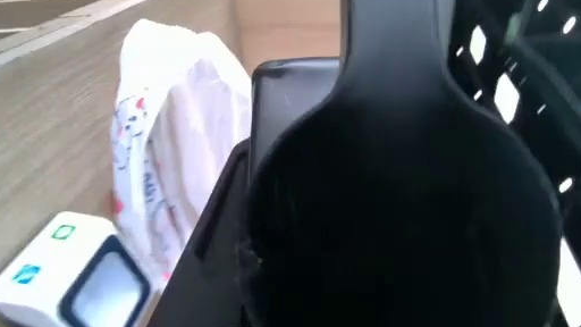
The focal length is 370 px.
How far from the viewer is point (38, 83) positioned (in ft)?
1.050

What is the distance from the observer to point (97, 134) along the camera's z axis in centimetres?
39.6

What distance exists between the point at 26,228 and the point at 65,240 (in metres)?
0.036

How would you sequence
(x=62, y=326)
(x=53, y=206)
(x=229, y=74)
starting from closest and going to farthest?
(x=62, y=326), (x=53, y=206), (x=229, y=74)

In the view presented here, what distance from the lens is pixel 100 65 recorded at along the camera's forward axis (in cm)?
39.6

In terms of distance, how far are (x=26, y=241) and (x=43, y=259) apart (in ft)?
0.118

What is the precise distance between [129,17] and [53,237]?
10.63 inches

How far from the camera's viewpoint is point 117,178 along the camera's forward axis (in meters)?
0.385

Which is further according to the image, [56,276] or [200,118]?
[200,118]

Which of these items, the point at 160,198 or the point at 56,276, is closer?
the point at 56,276

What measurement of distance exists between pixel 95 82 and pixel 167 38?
90 millimetres

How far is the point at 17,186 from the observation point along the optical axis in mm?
307

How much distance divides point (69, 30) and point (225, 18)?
425mm

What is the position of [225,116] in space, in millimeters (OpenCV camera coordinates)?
(-89, -65, 507)

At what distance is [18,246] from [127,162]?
120mm

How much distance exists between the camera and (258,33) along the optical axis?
80.9cm

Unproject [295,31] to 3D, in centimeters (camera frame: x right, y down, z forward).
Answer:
(1.1, -28.2, 79.4)

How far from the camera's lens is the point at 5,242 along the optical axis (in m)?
0.297

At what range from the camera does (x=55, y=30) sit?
13.77 inches

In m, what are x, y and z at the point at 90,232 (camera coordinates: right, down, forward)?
(-0.178, 0.061, 0.325)

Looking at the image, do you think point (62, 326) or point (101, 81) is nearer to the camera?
point (62, 326)

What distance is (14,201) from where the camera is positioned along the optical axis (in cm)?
30.4

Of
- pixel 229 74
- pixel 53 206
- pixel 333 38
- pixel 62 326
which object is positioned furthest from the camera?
pixel 333 38
